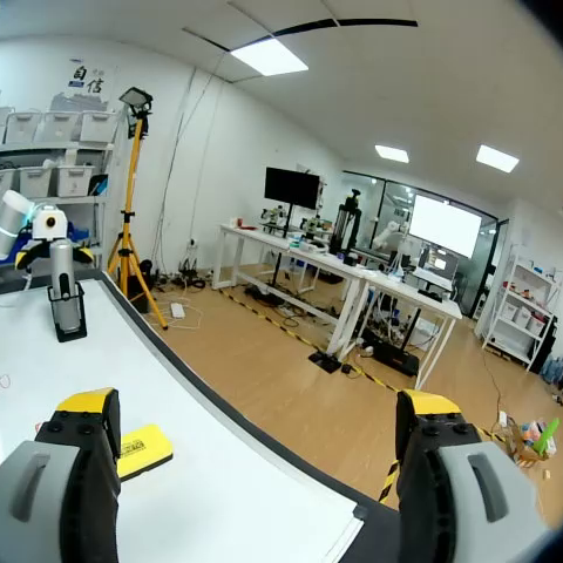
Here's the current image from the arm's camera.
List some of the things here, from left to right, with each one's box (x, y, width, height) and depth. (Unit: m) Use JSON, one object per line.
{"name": "white storage bin", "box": [57, 165, 37, 32], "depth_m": 1.272}
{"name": "white storage bin", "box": [80, 110, 37, 33], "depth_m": 1.190}
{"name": "yellow tripod", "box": [108, 115, 60, 215], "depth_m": 1.658}
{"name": "black monitor", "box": [264, 167, 55, 42], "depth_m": 2.333}
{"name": "white projection screen", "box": [409, 195, 72, 63], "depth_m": 1.494}

